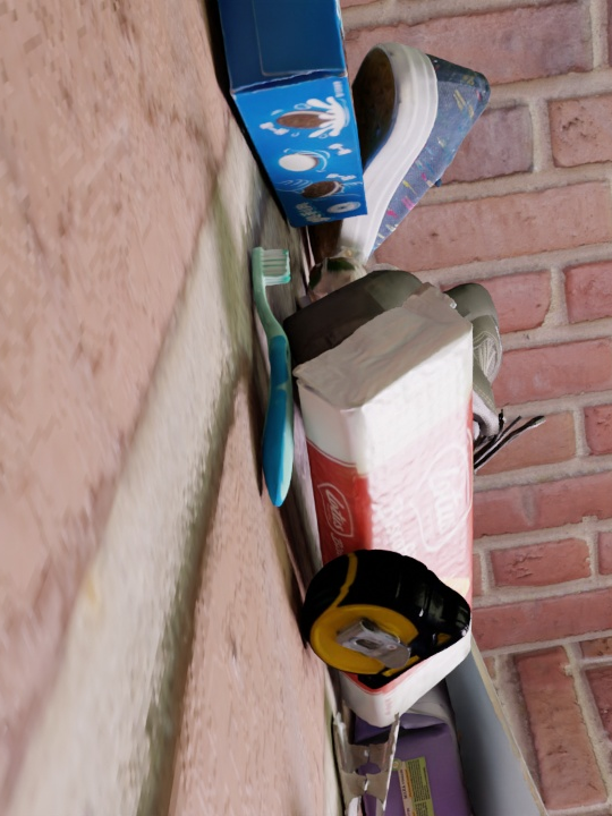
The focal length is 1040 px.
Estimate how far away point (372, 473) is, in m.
0.461
